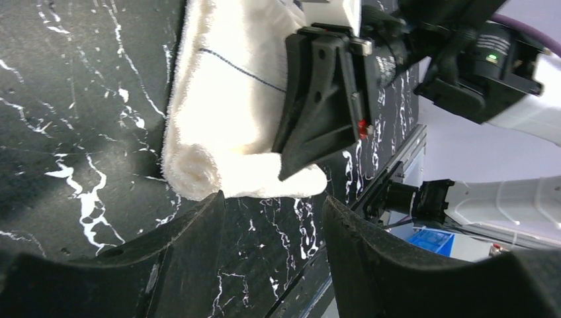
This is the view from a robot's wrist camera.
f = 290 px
* **range to the towel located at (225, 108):** 246 mm.
* **lateral correction for the towel:** Left.
